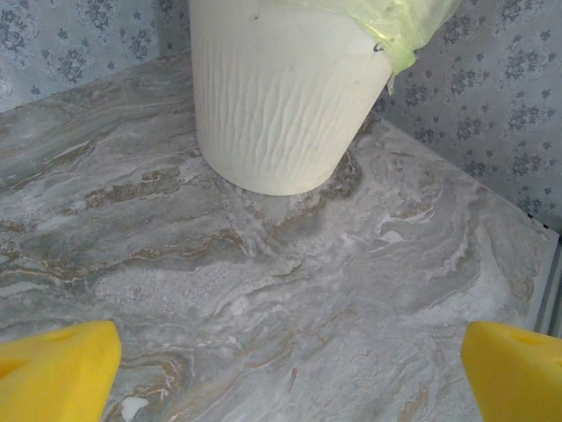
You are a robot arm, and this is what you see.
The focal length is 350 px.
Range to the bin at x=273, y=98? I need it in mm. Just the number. 337
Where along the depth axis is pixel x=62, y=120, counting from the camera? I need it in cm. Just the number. 47.4
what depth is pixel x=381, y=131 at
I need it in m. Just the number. 0.622
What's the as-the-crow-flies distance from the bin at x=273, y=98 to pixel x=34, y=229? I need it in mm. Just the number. 297
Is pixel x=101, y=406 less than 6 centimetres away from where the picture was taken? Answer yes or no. no
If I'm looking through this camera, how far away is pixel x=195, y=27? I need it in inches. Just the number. 13.4
